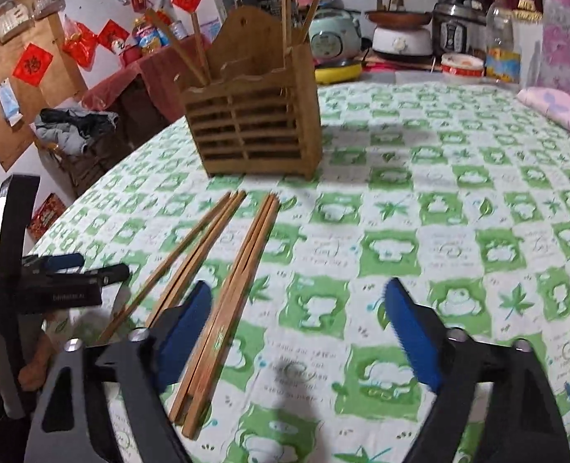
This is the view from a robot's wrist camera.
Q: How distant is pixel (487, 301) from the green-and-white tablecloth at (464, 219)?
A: Roughly 79 millimetres
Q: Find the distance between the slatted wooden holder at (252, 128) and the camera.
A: Roughly 250 millimetres
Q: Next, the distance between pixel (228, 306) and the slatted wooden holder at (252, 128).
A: Roughly 179 millimetres
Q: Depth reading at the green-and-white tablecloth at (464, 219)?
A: Roughly 175 millimetres
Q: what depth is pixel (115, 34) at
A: Roughly 1583 millimetres
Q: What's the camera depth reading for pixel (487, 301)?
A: Roughly 123 millimetres
